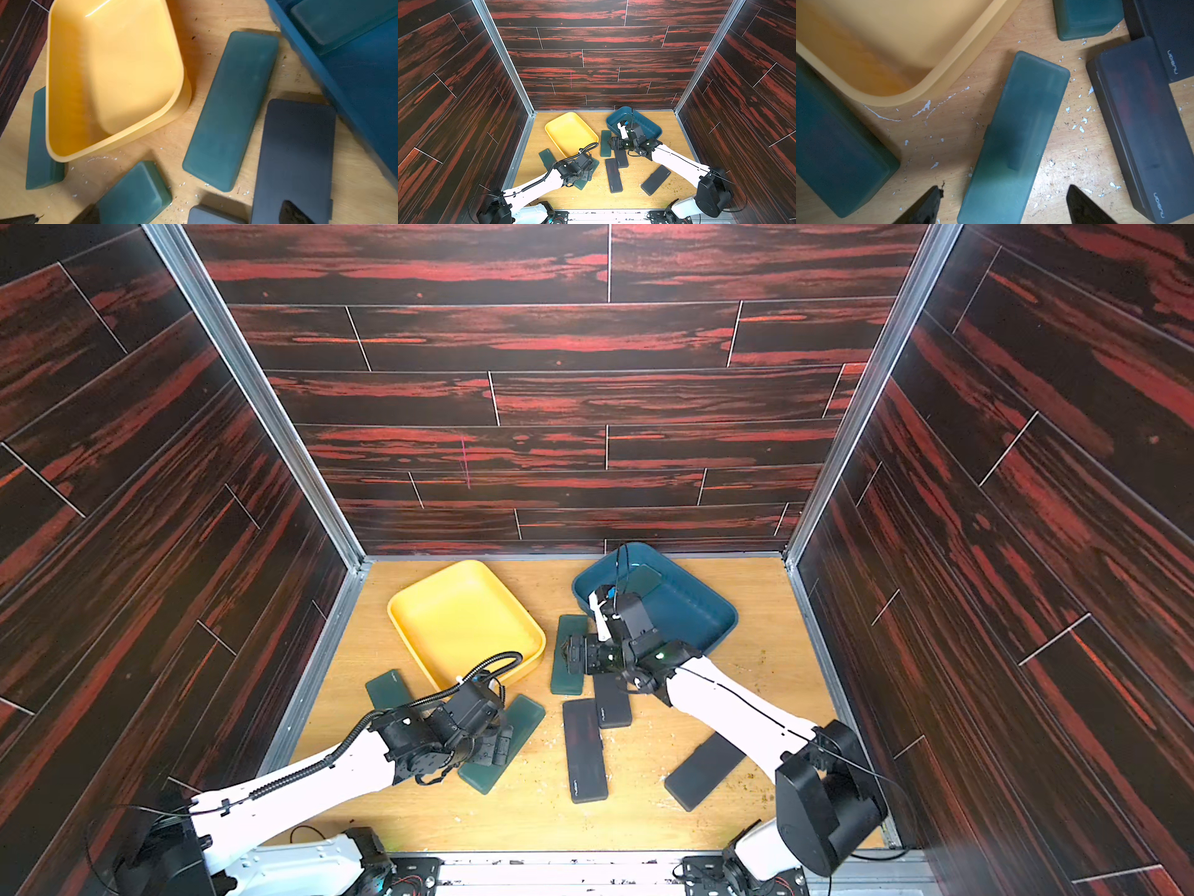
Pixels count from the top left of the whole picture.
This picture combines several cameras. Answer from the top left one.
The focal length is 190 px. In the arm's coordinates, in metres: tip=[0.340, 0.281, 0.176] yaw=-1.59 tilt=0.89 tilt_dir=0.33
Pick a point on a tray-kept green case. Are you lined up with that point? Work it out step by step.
Tray-kept green case: at (369, 0)
Spot straight below the gripper: (242, 193)
Offset right in the picture ~ 0.159 m
Offset up in the picture ~ 0.188 m
Picture right, in the arm's axes = (cos(yaw), sin(yaw)) = (cos(-1.59), sin(-1.59)) = (-0.019, -1.000)
Picture up, in the arm's axes = (-sin(yaw), cos(yaw)) = (1.000, -0.019)
Move = offset right * picture right + offset up * picture up = 0.159 * (-0.019, -1.000) + 0.188 * (1.000, -0.019) = (0.185, -0.163) m
Goal = tip + move = (0.340, 0.281) + (0.185, -0.163) = (0.525, 0.118) m
Distance to move = sqrt(0.185**2 + (-0.163)**2) = 0.247 m
Lined up (within 0.02 m)? 0.247 >= 0.02, so no
